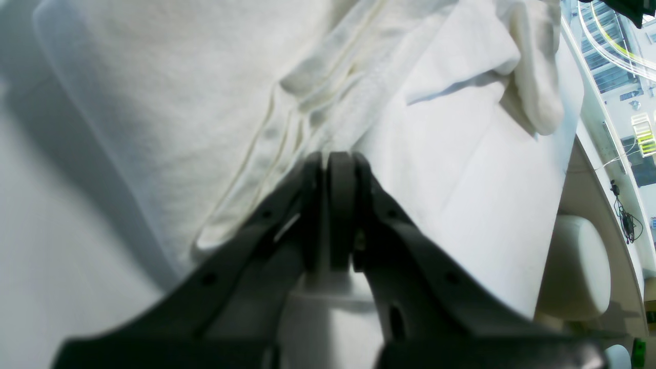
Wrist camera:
* **lens-to-surface at [548, 180] distance (inches):** 10
* **the surface at [35, 144] depth from viewpoint (inches):** 3
* **sensor-to-surface at [77, 261] distance (inches):** 3
* **the surface at [136, 277]–the surface at [35, 144] distance (inches):** 2
* **farther one between the surface at [533, 252] and the surface at [136, 277]:** surface at [533, 252]
* **distance from camera to the surface at [289, 221] (inches):** 3
* **the surface at [573, 234] observed depth (inches):** 44
* **distance the surface at [77, 261] to the surface at [548, 180] (inches):** 13
